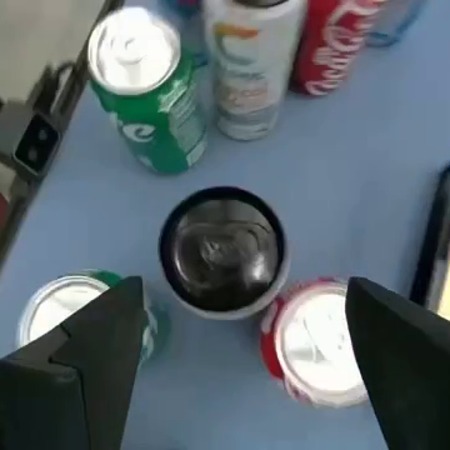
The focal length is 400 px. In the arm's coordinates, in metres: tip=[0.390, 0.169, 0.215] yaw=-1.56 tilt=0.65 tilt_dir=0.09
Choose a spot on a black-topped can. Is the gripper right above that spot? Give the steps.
Black-topped can: at (223, 250)
Where the gripper would land: (246, 313)
Error right in the image ≈ -0.010 m
Error up in the image ≈ 0.025 m
Image right, in the arm's axes = (cos(yaw), sin(yaw)) = (cos(-1.56), sin(-1.56)) = (0.011, -1.000)
Image up, in the arm's axes = (-sin(yaw), cos(yaw)) = (1.000, 0.011)
Move = error right × image right + error up × image up = -0.010 × (0.011, -1.000) + 0.025 × (1.000, 0.011) = (0.025, 0.010) m
Target = tip + move = (0.390, 0.169) + (0.025, 0.010) = (0.415, 0.179) m
Length of the move = √(0.025² + 0.010²) = 0.027 m
Lined up (within 0.02 m)? 0.027 ≥ 0.02, so no
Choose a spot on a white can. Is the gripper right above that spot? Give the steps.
White can: at (244, 69)
Where the gripper would land: (246, 313)
Error right in the image ≈ 0.003 m
Error up in the image ≈ 0.147 m
Image right, in the arm's axes = (cos(yaw), sin(yaw)) = (cos(-1.56), sin(-1.56)) = (0.011, -1.000)
Image up, in the arm's axes = (-sin(yaw), cos(yaw)) = (1.000, 0.011)
Move = error right × image right + error up × image up = 0.003 × (0.011, -1.000) + 0.147 × (1.000, 0.011) = (0.147, -0.001) m
Target = tip + move = (0.390, 0.169) + (0.147, -0.001) = (0.537, 0.168) m
Length of the move = √(0.147² + (-0.001)²) = 0.147 m
Lined up (within 0.02 m)? 0.147 ≥ 0.02, so no
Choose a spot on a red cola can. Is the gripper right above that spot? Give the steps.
Red cola can: at (339, 45)
Where the gripper would land: (246, 313)
Error right in the image ≈ 0.070 m
Error up in the image ≈ 0.189 m
Image right, in the arm's axes = (cos(yaw), sin(yaw)) = (cos(-1.56), sin(-1.56)) = (0.011, -1.000)
Image up, in the arm's axes = (-sin(yaw), cos(yaw)) = (1.000, 0.011)
Move = error right × image right + error up × image up = 0.070 × (0.011, -1.000) + 0.189 × (1.000, 0.011) = (0.190, -0.068) m
Target = tip + move = (0.390, 0.169) + (0.190, -0.068) = (0.580, 0.101) m
Length of the move = √(0.190² + (-0.068)²) = 0.202 m
Lined up (within 0.02 m)? 0.202 ≥ 0.02, so no
